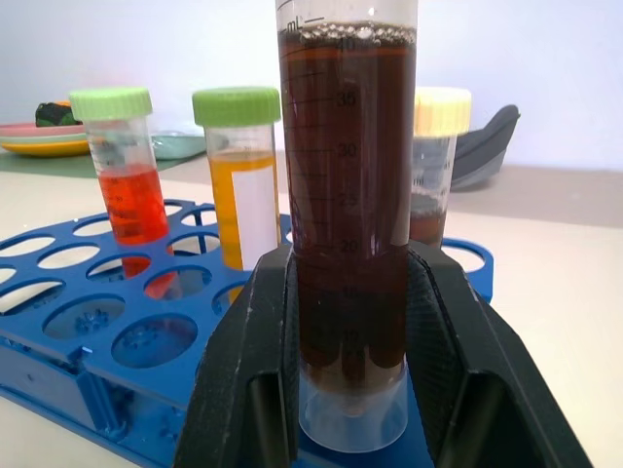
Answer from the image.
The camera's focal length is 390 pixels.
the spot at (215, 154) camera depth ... 6.3 inches
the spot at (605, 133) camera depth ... 17.7 inches
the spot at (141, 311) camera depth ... 5.7 inches
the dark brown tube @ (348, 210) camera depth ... 3.0 inches
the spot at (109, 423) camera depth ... 5.5 inches
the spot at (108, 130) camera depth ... 7.2 inches
